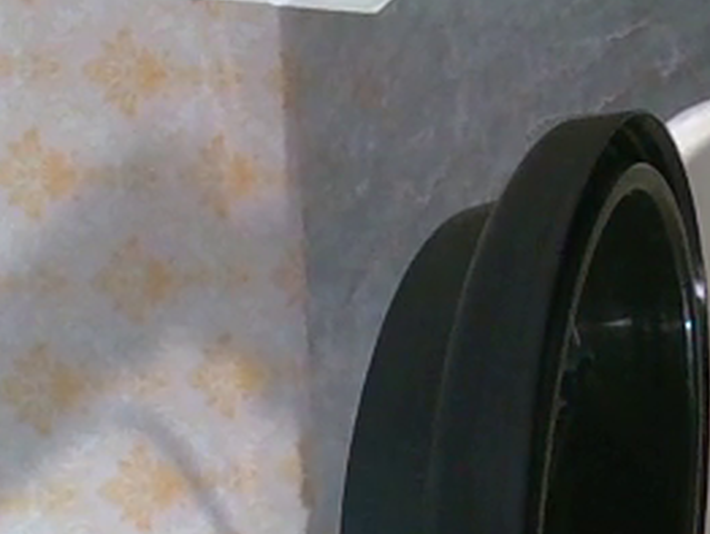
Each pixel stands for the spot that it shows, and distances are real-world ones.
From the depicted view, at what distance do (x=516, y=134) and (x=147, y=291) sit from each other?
0.39 meters

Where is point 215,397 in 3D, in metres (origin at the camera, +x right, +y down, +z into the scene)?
(-0.096, 0.092, 0.768)

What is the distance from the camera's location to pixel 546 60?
407 mm

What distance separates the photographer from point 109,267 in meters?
0.75

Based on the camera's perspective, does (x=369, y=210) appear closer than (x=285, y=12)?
Yes

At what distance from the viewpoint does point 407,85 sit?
1.756ft

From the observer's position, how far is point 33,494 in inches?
28.48

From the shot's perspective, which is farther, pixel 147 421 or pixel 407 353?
pixel 147 421

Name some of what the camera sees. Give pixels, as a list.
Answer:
- black round lid (562, 440)

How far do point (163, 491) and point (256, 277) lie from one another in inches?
6.39

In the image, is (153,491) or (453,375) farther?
(153,491)

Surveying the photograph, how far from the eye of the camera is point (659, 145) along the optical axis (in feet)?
0.42

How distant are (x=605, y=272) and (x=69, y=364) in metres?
0.63

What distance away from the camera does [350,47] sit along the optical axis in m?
0.61

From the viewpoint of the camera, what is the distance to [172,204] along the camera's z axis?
2.508 feet

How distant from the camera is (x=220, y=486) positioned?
2.512ft

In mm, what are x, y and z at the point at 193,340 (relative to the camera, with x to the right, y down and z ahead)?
(-111, 52, 764)

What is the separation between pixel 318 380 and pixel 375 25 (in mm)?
232
